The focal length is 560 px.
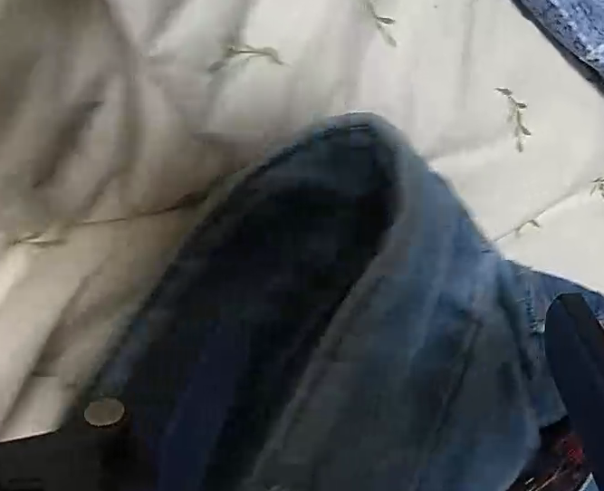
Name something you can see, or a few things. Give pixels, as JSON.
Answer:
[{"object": "jeans", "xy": [359, 352]}]

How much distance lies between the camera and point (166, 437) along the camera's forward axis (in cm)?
8.0

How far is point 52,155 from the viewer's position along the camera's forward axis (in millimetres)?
103

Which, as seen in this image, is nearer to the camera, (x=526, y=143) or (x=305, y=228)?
(x=305, y=228)

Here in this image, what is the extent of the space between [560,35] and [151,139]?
145 millimetres

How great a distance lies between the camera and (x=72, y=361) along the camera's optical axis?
120mm

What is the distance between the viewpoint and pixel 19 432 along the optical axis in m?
0.12

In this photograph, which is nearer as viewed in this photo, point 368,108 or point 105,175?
point 105,175

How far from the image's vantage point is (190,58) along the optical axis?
11.3 centimetres

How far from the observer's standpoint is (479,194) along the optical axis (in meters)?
0.17

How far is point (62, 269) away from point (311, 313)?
5.8 centimetres

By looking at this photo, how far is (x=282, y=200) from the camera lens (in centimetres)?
12.8

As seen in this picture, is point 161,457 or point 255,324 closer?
point 161,457

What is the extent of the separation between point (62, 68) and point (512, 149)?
0.457 ft

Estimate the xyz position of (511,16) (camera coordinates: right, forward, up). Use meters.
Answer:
(0.070, 0.166, 0.076)

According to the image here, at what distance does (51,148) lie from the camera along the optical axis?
0.334ft

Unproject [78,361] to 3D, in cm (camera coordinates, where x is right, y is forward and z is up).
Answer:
(-5.2, 12.0, -2.8)

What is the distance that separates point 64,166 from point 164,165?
0.03 meters
